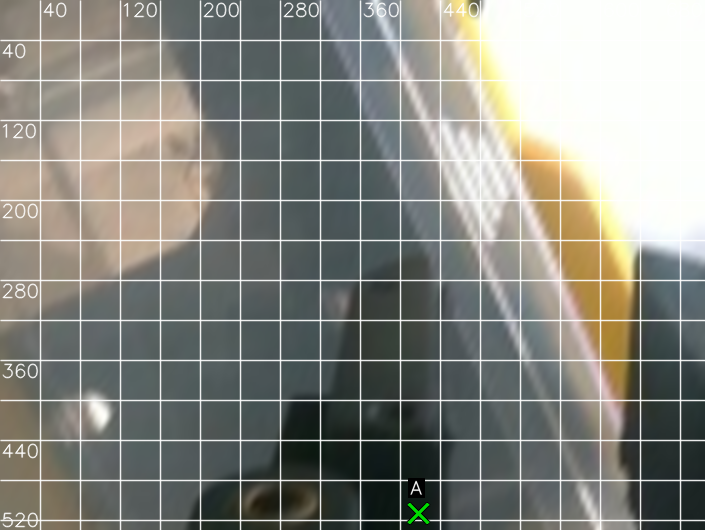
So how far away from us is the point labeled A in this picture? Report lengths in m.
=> About 0.08 metres
